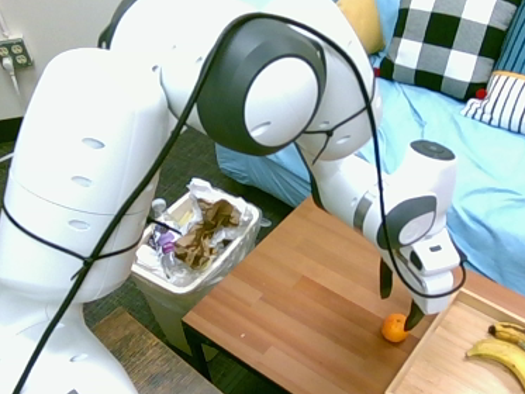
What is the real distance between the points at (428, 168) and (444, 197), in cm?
6.2
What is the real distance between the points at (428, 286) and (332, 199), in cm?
20.6
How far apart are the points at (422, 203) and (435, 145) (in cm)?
10.2
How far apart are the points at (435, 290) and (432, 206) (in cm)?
15.2
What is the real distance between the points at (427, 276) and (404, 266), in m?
0.08
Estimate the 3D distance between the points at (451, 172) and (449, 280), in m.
0.18
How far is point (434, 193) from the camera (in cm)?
82.1
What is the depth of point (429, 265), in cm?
86.7
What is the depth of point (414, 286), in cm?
94.0
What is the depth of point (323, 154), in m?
0.62
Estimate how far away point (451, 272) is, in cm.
89.3
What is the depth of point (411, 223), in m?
0.79
